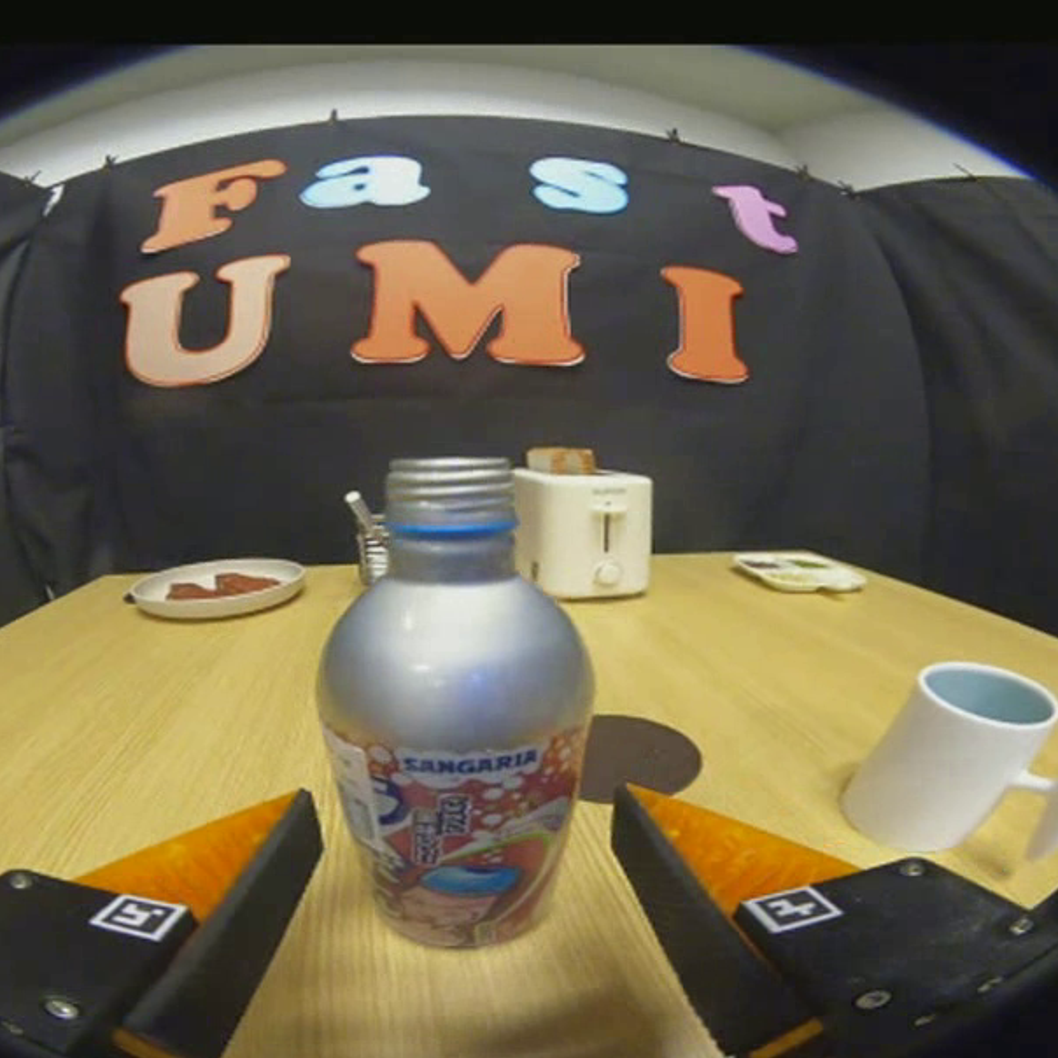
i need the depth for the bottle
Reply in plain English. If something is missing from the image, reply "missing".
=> I'd estimate 0.113 metres.
